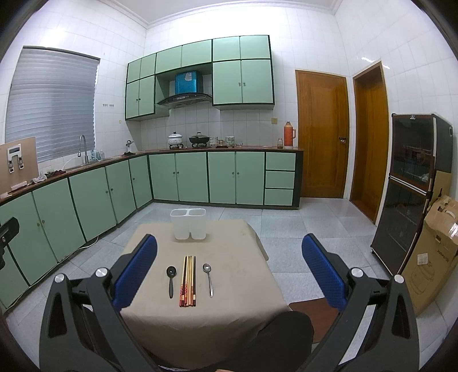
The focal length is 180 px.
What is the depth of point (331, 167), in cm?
245.3
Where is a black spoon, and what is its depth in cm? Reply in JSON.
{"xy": [171, 274], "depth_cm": 52.4}
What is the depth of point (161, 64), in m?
2.034
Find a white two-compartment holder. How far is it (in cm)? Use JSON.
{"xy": [188, 219], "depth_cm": 72.2}
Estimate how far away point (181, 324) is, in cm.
35.4
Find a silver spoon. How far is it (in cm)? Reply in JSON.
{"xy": [208, 276], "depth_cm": 53.0}
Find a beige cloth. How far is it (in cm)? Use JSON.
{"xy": [229, 286], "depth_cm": 48.7}
